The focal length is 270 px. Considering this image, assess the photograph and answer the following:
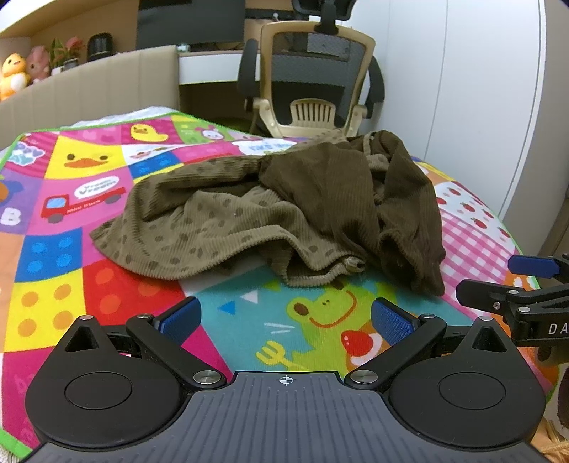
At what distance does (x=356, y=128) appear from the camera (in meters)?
1.032

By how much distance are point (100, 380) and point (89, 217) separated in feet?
1.042

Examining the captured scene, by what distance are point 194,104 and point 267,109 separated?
621mm

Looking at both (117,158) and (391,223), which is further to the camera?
(117,158)

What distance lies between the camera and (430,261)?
0.221 m

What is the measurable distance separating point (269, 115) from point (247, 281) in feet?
2.903

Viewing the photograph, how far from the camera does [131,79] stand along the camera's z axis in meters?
0.925

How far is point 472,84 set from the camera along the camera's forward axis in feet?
1.754

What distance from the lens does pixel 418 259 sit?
0.688ft

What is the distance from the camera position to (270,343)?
0.606 ft

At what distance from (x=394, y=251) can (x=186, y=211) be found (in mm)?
207

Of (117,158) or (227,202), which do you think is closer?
(227,202)

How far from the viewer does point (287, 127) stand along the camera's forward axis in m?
0.972

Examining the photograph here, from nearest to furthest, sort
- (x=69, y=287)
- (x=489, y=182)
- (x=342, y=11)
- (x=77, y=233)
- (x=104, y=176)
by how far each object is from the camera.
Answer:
(x=69, y=287) < (x=77, y=233) < (x=104, y=176) < (x=489, y=182) < (x=342, y=11)

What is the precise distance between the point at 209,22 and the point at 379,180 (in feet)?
5.268

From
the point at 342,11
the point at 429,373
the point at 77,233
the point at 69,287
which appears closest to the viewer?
the point at 429,373

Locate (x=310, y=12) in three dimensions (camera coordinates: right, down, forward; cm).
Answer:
(7.1, -81.0, 70.4)

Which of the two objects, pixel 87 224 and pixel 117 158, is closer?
pixel 87 224

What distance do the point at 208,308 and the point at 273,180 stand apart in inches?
6.20

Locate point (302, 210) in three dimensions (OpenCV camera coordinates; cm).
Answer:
(1.1, -2.6, 25.8)

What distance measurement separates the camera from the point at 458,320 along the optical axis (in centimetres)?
20.9

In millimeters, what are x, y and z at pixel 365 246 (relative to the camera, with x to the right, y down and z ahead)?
(66, 8, 231)

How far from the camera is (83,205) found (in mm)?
297
